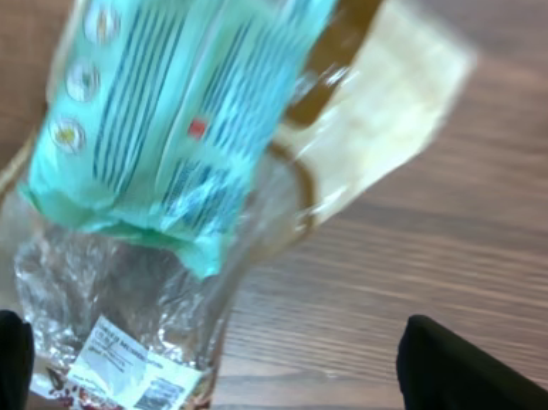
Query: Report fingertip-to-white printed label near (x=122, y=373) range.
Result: Measured at the fingertips, my distance to the white printed label near (x=122, y=373) is 112 millimetres.
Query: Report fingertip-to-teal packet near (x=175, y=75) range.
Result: Measured at the fingertips, my distance to the teal packet near (x=175, y=75) is 81 millimetres.
